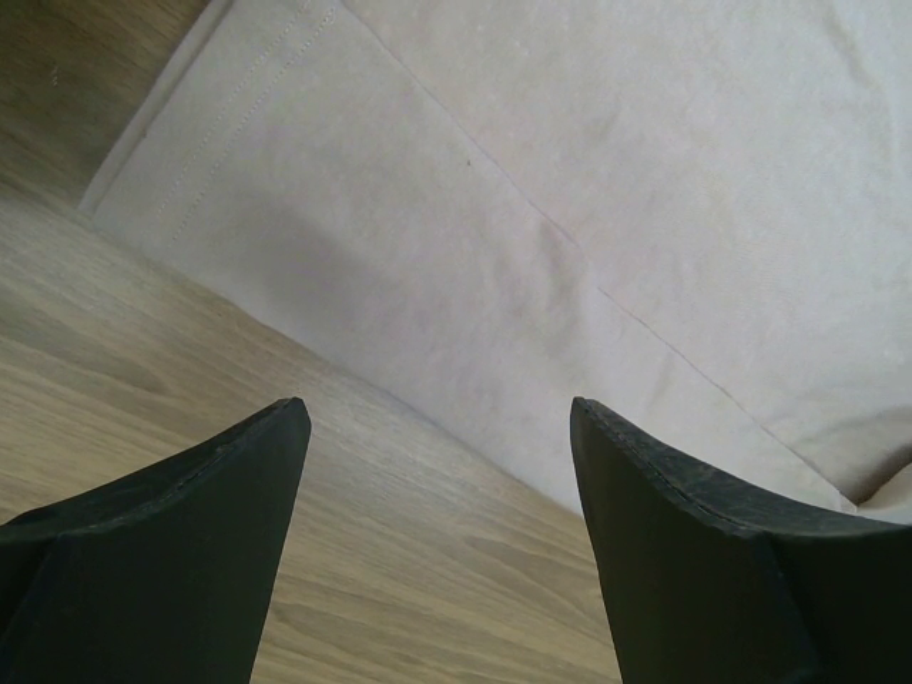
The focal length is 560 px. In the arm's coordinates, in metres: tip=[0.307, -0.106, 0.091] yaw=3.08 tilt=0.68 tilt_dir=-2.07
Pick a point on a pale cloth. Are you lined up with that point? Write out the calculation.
Pale cloth: pixel (510, 207)
Where the gripper would land, going straight down: (380, 339)
Error right in the picture ≈ 0.053 m
Error up in the picture ≈ 0.050 m
Picture right, in the arm's axes = (cos(yaw), sin(yaw)) = (cos(3.08), sin(3.08)) = (-0.998, 0.062)
Picture up, in the arm's axes = (-sin(yaw), cos(yaw)) = (-0.062, -0.998)
Move = error right × picture right + error up × picture up = 0.053 × (-0.998, 0.062) + 0.050 × (-0.062, -0.998) = (-0.056, -0.047) m
Goal = tip + move = (0.307, -0.106) + (-0.056, -0.047) = (0.251, -0.153) m
Distance to move = √((-0.056)² + (-0.047)²) = 0.073 m
Lined up (within 0.02 m)? 0.073 ≥ 0.02, so no
